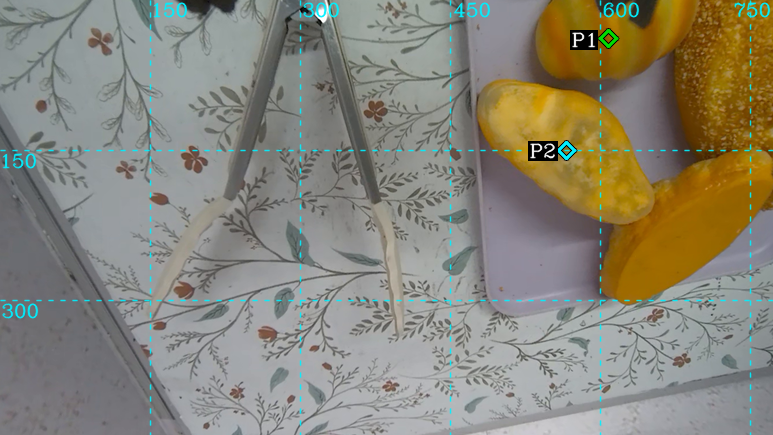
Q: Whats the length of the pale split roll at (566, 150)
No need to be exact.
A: 0.13 m
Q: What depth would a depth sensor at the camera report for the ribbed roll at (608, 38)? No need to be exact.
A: 0.21 m
